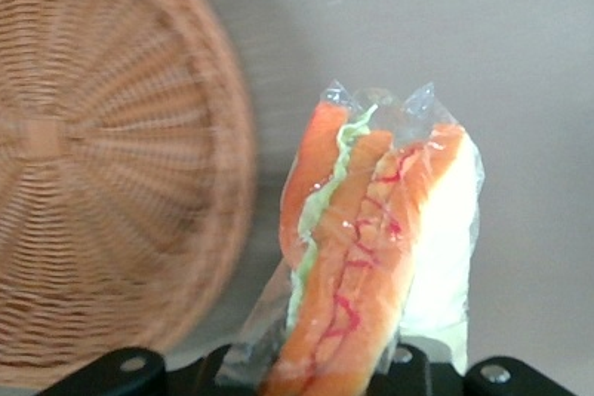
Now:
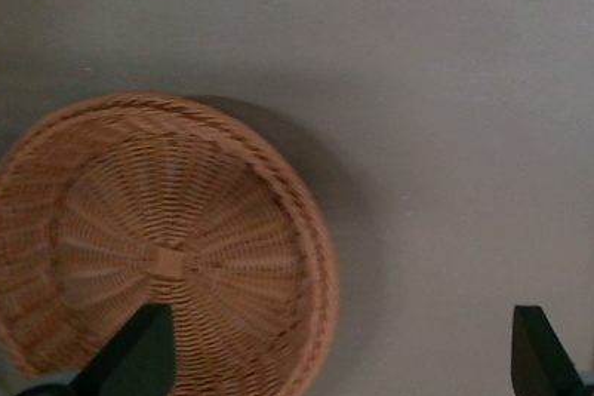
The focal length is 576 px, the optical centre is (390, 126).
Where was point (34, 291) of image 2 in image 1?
out of view
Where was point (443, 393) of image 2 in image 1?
hidden
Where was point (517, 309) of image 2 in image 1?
on the gripper
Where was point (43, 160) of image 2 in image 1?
out of view
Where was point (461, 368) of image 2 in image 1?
hidden
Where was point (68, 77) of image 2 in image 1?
out of view
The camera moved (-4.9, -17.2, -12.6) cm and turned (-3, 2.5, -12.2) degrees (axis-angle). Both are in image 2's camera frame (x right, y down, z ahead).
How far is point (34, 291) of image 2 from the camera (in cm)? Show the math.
Same point in image 1: out of view, so can't triangulate
Depth ≈ 48.1 cm
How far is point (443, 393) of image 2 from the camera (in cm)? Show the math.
Same point in image 1: hidden, so can't triangulate
Depth ≈ 49.8 cm
